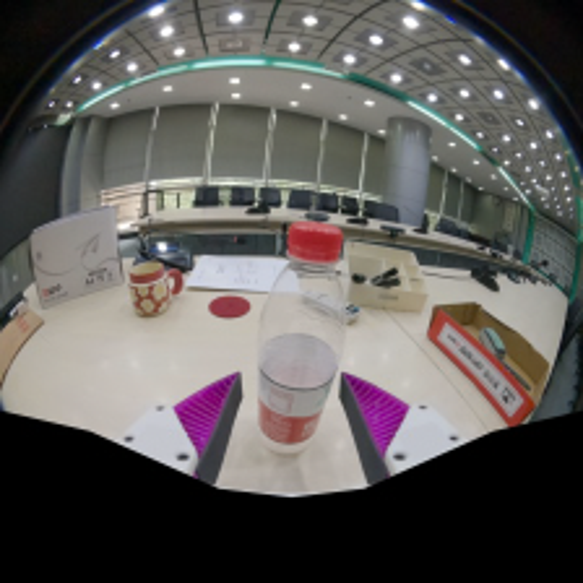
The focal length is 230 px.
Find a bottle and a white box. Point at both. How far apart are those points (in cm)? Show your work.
Bottle: pixel (303, 316), depth ≈ 13.1 cm
White box: pixel (368, 258), depth ≈ 57.5 cm
Offset across the image ≈ 21.6 cm
Depth offset = 57.5 - 13.1 = 44.4 cm
Distance = sqrt(offset across the image^2 + depth offset^2) = sqrt(21.6^2 + 44.4^2) = 49.4 cm
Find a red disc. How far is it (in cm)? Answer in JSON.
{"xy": [227, 305], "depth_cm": 47.1}
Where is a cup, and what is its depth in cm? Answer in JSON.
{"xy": [152, 287], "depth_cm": 37.3}
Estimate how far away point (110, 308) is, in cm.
39.3
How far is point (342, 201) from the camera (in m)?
5.219
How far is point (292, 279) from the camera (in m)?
0.134
